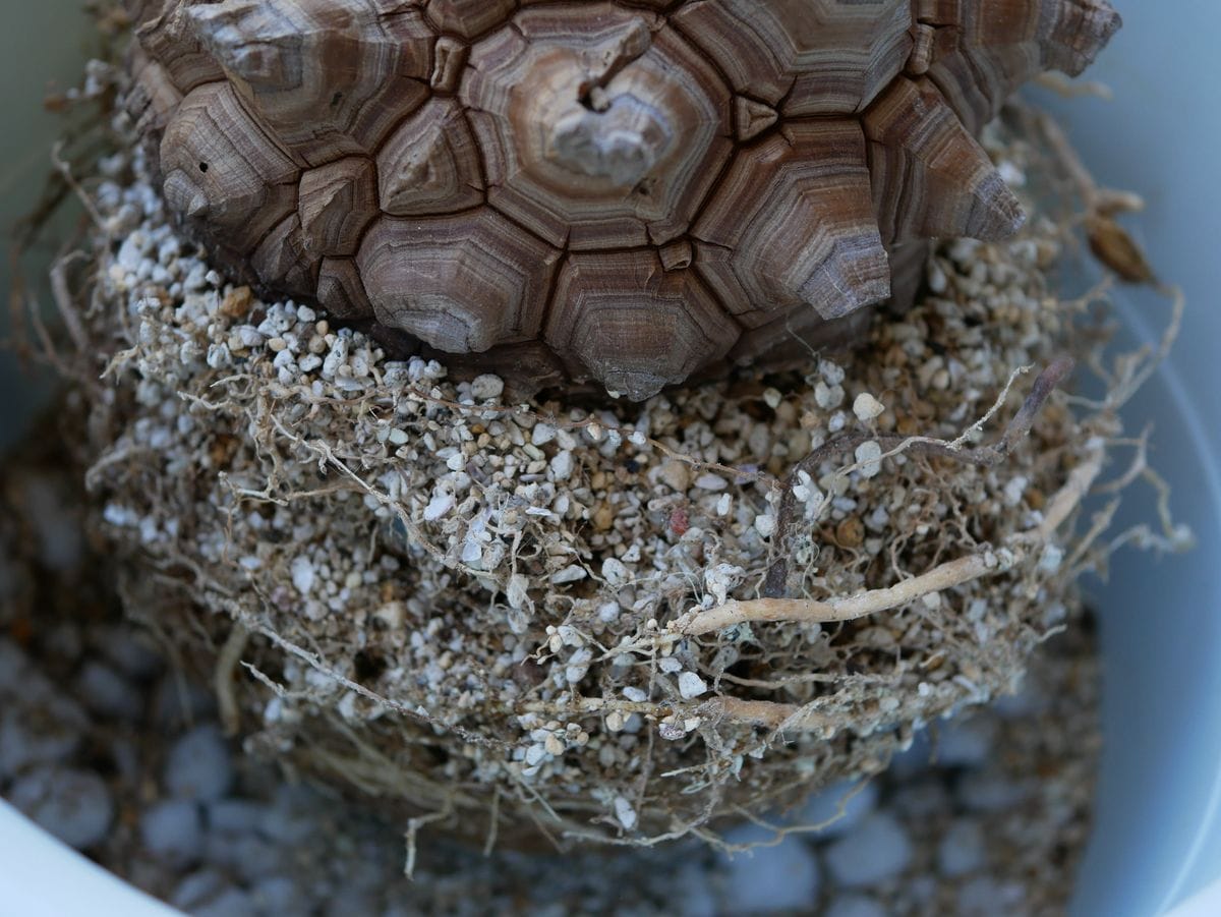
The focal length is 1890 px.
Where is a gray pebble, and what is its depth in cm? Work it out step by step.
Pixel: (66, 804)
Opposite edges: (14, 782), (109, 822)
Size in the image = sqrt((109 - 14)**2 + (822 - 782)**2) = 103 px
Physical size ~ 1.4 cm
Distance = focal length * physical size / size in the image = 1890 * 1.4 / 103 = 25.7 cm
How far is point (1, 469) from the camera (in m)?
0.287
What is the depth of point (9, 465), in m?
0.287
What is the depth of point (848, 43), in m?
0.199
